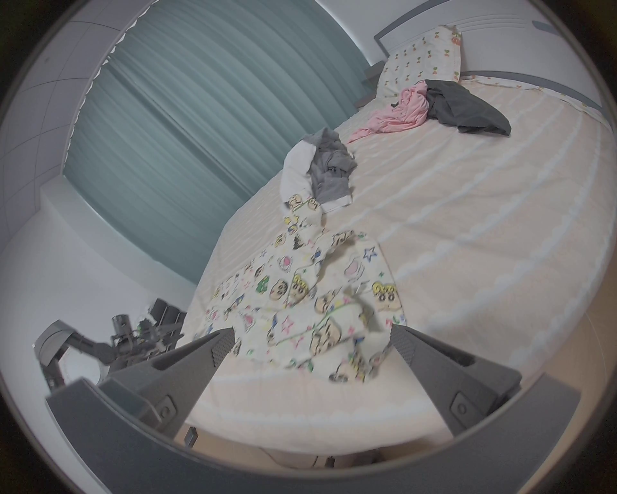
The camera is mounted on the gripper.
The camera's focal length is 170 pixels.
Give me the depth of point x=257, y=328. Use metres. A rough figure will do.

0.31 metres.

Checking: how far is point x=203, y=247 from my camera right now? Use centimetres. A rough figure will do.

184 centimetres.

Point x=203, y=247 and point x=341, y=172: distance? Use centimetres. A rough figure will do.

198 centimetres.

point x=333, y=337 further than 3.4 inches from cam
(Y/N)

Y.

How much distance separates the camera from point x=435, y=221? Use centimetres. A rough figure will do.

21 centimetres.

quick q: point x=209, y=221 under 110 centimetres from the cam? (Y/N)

N.

